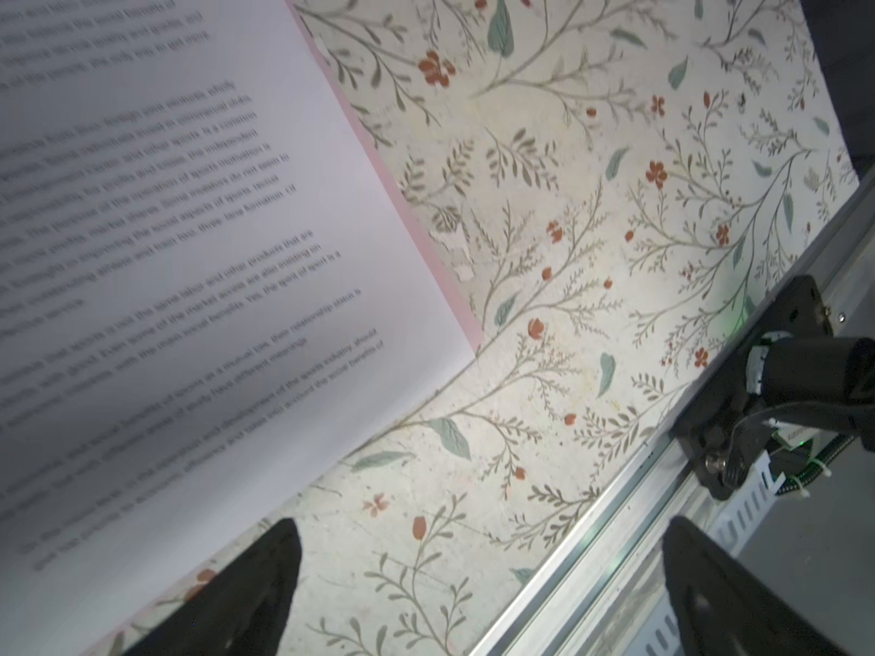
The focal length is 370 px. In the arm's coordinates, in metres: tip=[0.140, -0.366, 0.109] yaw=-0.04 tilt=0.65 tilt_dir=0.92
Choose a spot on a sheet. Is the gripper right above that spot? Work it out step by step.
Sheet: pixel (182, 256)
Spot straight below the gripper: (398, 447)
Offset right in the picture ≈ -0.087 m
Offset up in the picture ≈ 0.082 m
Picture right, in the arm's axes = (cos(yaw), sin(yaw)) = (cos(-0.04), sin(-0.04)) = (0.999, -0.040)
Picture up, in the arm's axes = (-sin(yaw), cos(yaw)) = (0.040, 0.999)
Move = offset right × picture right + offset up × picture up = -0.087 × (0.999, -0.040) + 0.082 × (0.040, 0.999) = (-0.084, 0.085) m
Target = tip + move = (0.140, -0.366) + (-0.084, 0.085) = (0.056, -0.281) m
Length of the move = √((-0.084)² + 0.085²) = 0.120 m
Lined up (within 0.02 m)? 0.120 ≥ 0.02, so no
